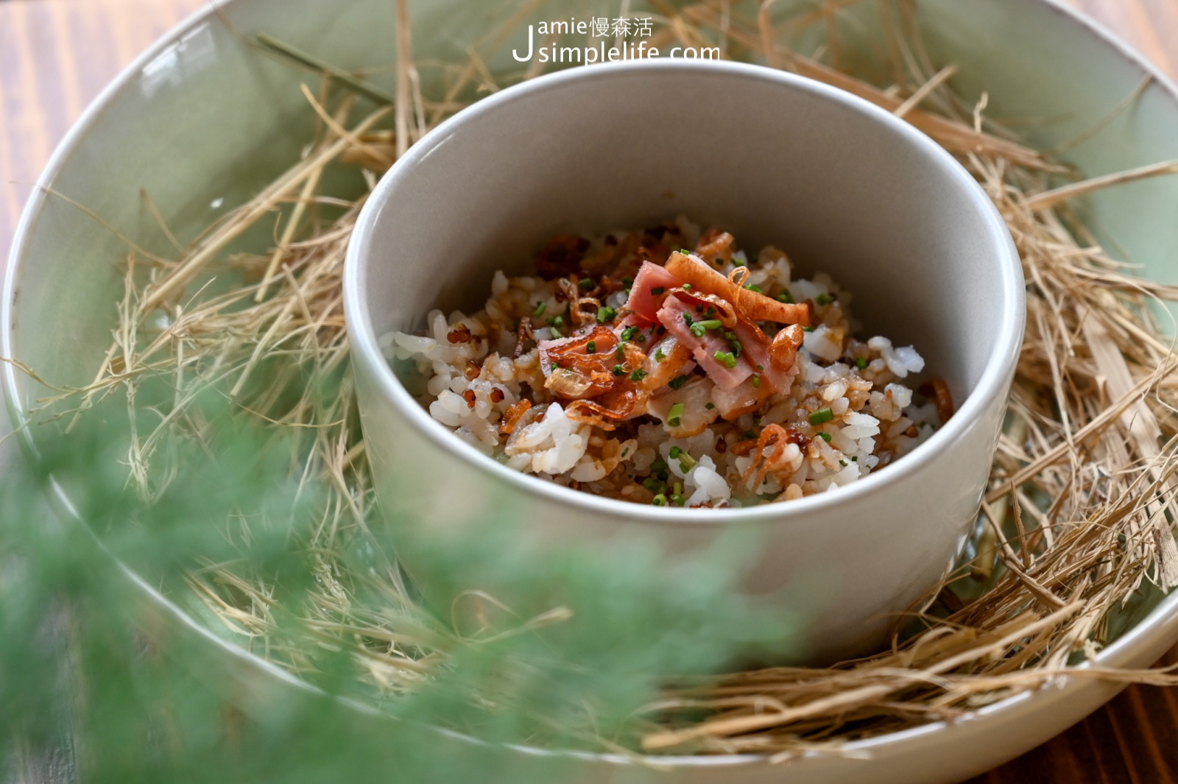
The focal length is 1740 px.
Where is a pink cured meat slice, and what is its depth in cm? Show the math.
Location: (704, 345)
Opposite edges: (663, 302), (740, 384)
Size in pixels = sqrt((740 - 663)^2 + (384 - 302)^2) = 112 px
Real size: about 1.9 cm
Distance from the camera = focal length * real size / size in pixels = 1740 * 1.9 / 112 = 29.5 cm
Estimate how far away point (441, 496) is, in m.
0.263
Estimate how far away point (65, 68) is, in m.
0.398
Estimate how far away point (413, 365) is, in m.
0.313
